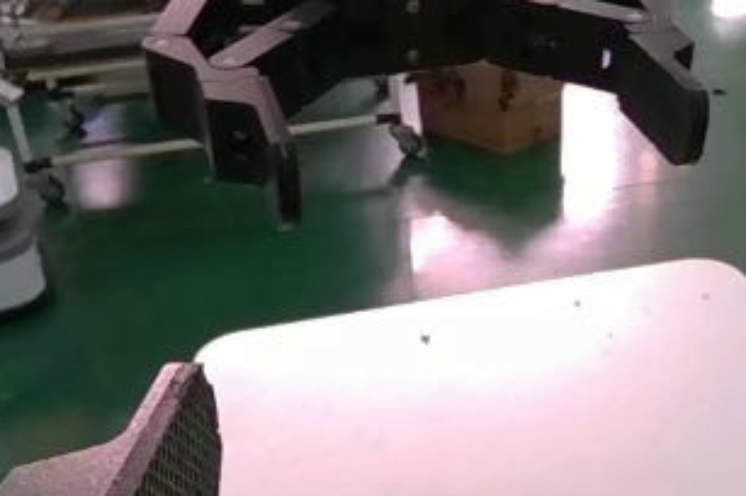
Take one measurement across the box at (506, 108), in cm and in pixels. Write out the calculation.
Real span ~ 44.5 cm
Edges: (419, 108), (560, 108)
Apparent span = 560 - 419 = 141 px
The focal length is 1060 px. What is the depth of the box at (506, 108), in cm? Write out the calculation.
Distance = focal length * real span / apparent span = 1060 * 44.5 / 141 = 334.5 cm
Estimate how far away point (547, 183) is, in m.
3.013
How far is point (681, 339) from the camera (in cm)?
101.5
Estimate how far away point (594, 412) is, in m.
0.924
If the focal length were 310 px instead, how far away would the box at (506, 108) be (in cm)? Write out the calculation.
Distance = focal length * real span / apparent span = 310 * 44.5 / 141 = 97.8 cm
